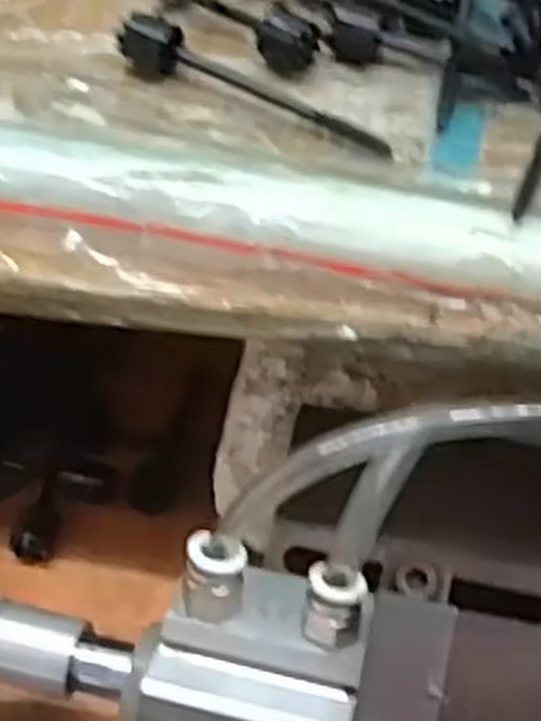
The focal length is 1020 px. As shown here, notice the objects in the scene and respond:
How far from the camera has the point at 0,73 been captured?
303mm

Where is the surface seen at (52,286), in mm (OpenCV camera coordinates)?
(-56, -19, 267)

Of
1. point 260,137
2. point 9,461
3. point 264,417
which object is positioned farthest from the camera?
point 9,461

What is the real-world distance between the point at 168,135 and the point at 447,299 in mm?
92

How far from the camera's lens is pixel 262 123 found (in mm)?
293

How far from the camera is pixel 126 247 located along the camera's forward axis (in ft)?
0.866

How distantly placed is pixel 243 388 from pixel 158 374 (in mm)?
67

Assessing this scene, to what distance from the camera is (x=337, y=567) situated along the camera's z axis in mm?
251

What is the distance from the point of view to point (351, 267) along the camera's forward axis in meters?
0.254

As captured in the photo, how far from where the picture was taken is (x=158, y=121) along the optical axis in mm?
293

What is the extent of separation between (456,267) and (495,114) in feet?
0.235

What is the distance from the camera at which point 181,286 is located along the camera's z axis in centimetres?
26.3

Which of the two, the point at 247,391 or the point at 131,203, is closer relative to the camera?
the point at 131,203

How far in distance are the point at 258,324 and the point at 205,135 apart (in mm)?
61

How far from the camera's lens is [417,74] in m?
0.302

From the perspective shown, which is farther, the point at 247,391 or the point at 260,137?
the point at 247,391

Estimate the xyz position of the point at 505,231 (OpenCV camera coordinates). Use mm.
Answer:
(58, -32, 247)

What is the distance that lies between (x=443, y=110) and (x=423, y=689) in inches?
6.24

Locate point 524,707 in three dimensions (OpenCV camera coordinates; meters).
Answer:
(0.076, 0.103, 0.301)

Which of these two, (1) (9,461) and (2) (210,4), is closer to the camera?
(2) (210,4)

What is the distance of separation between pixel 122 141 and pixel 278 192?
5.0 cm

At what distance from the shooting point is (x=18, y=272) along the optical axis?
27.0cm

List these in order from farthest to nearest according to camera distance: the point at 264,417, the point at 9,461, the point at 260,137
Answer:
the point at 9,461
the point at 264,417
the point at 260,137
